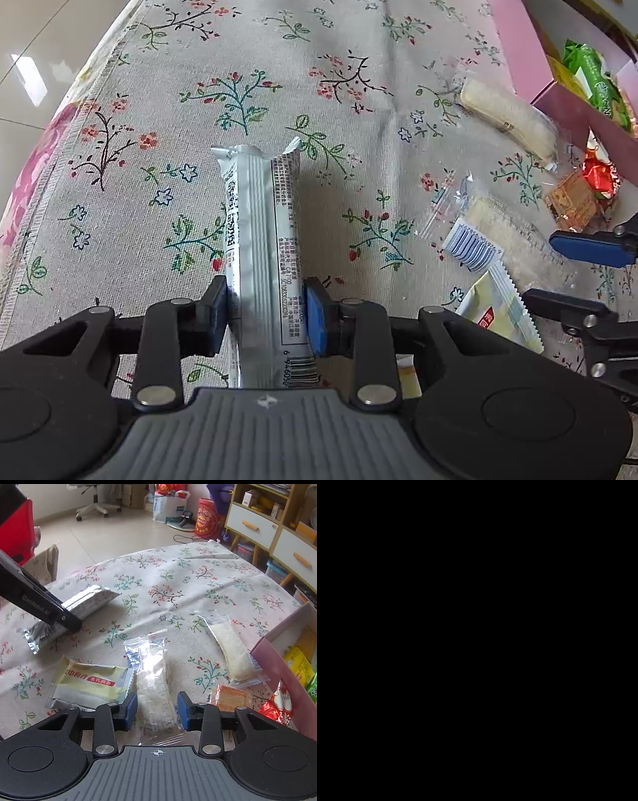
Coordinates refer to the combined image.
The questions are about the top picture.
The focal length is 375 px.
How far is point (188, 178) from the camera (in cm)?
18.8
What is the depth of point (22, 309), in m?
0.149
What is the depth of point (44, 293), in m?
0.154
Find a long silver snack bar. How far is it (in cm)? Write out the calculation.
Location: (262, 238)
Edge pixels: (224, 270), (300, 263)
Size in pixels = √((300 − 224)² + (270 − 263)²) = 76 px
Real size ≈ 2.9 cm
Distance from the camera = focal length × real size ÷ size in pixels = 375 × 2.9 ÷ 76 = 14.3 cm
